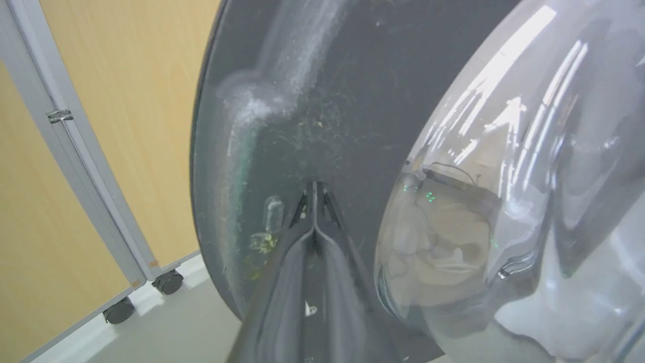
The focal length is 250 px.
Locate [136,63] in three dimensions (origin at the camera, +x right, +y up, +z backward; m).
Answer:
(-0.385, 0.234, -0.504)

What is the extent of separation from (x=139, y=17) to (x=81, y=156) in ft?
1.00

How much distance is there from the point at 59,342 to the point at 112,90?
22.57 inches

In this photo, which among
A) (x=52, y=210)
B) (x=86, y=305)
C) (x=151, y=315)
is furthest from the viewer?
(x=151, y=315)

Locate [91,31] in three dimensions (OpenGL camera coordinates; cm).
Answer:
(-42.2, 26.6, -43.0)

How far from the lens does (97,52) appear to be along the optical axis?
0.45 metres

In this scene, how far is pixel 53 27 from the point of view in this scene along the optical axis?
0.39 meters

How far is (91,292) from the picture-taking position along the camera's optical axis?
539mm

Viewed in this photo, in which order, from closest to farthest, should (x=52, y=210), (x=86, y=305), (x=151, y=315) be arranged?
(x=52, y=210), (x=86, y=305), (x=151, y=315)

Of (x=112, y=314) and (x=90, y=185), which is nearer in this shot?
(x=90, y=185)

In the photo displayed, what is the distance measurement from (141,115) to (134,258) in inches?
13.84

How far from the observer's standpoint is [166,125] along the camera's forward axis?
0.58 meters

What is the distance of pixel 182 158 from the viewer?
623 mm

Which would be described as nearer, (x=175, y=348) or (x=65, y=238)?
(x=65, y=238)

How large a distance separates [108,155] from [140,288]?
422mm

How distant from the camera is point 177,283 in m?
0.69

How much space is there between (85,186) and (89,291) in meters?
0.25

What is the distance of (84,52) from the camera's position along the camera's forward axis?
0.43 meters

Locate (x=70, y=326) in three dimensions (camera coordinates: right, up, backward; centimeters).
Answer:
(-56.2, -34.1, -51.8)

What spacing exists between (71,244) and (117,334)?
0.875ft

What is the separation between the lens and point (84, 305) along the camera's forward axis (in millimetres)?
533

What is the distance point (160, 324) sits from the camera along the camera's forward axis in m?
0.61
